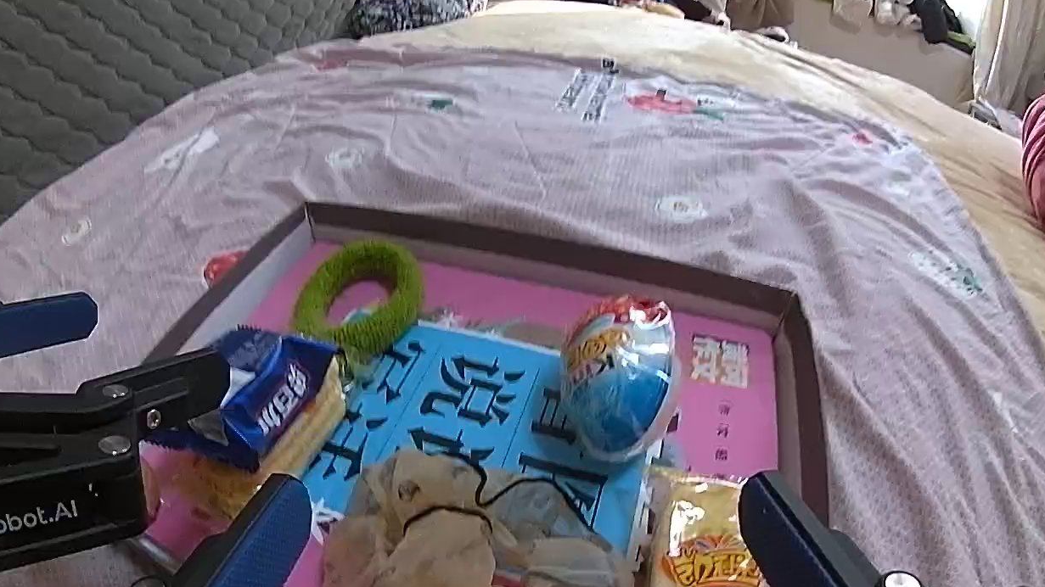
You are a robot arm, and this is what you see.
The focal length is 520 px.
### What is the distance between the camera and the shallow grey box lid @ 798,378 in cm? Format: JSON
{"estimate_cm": 22.4}

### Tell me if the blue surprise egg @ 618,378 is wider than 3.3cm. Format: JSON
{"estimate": true}

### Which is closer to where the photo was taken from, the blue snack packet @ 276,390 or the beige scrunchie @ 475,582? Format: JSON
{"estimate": "beige scrunchie"}

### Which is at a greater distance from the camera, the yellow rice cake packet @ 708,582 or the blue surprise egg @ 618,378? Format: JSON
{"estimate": "blue surprise egg"}

